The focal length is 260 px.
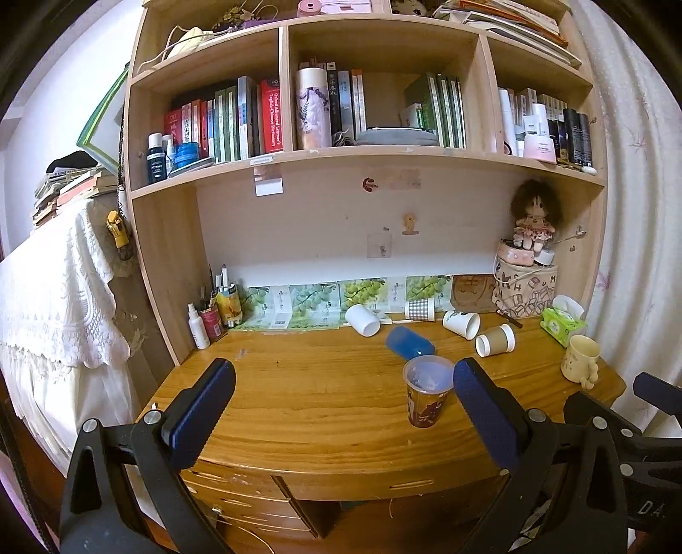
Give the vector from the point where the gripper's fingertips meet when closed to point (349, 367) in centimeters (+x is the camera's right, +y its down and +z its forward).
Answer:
(1.9, 14.9, 43.9)

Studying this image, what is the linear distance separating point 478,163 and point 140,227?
0.905 m

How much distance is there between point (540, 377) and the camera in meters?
0.436

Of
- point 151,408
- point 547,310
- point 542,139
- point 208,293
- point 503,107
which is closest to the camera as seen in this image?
point 542,139

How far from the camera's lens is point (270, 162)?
39.8cm

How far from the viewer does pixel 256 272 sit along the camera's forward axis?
782 mm

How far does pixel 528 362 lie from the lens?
1.618 feet

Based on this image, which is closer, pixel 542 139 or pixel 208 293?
pixel 542 139

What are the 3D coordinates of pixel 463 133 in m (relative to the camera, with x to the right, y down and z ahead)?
(0.283, -0.351, 0.484)

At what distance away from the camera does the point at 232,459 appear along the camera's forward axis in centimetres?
33.8

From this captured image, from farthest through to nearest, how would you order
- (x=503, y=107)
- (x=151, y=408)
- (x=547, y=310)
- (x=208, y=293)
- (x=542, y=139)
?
1. (x=208, y=293)
2. (x=547, y=310)
3. (x=151, y=408)
4. (x=503, y=107)
5. (x=542, y=139)

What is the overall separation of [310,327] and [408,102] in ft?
2.256

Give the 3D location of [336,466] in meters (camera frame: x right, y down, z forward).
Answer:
(-0.008, 0.280, 0.334)

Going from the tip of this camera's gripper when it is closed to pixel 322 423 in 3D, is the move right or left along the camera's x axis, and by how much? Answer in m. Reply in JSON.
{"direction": "left", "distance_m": 0.034}

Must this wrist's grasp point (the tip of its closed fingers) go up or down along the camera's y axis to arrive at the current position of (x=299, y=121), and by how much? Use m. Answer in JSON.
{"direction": "up", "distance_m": 0.325}

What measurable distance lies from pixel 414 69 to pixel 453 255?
56.0 centimetres

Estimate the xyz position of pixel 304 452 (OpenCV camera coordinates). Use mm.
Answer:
(-61, 272, 362)

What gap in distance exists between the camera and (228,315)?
735 millimetres

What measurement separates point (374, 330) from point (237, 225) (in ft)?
1.641

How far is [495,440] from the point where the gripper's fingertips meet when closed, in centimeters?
8.5

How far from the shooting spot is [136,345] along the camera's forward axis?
485mm

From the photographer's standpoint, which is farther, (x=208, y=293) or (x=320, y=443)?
(x=208, y=293)

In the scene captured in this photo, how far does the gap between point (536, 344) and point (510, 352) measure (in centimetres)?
10.1

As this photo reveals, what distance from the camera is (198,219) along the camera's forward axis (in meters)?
0.707

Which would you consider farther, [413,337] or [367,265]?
[367,265]

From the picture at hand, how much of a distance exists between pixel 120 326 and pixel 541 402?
0.924 metres

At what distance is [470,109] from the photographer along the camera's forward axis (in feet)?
1.413
